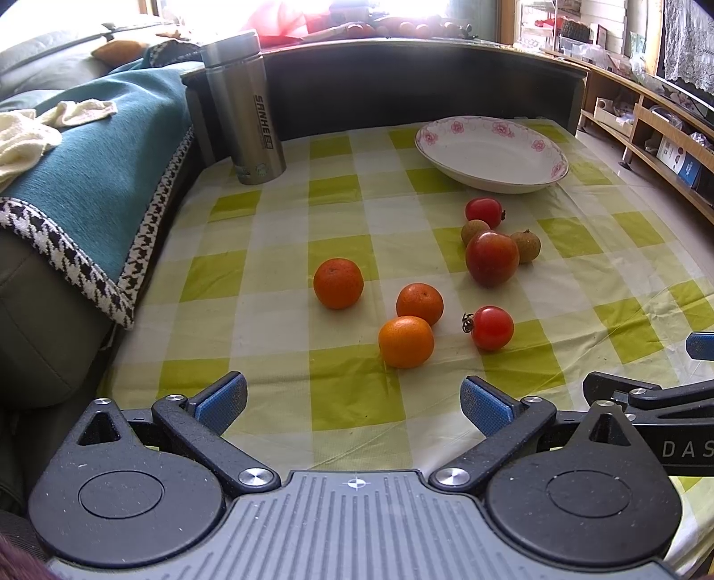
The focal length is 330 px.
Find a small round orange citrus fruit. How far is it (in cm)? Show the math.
Position in the image: (405, 337)
Endpoints: (379, 348), (433, 335)
Size in pixels = √((433 - 379)² + (348 - 335)²) = 56 px
True size ≈ 3.2 cm
Distance = focal length · true size / size in pixels = 330 · 3.2 / 56 = 18.9 cm
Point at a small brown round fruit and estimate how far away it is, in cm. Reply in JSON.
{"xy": [526, 240], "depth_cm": 23.8}
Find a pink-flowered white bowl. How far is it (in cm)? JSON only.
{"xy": [499, 155], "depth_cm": 35.6}
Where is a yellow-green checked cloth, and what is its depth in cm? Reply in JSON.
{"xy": [613, 295], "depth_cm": 21.8}
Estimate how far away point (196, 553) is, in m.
0.037
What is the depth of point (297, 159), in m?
0.400
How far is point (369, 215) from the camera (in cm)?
30.5
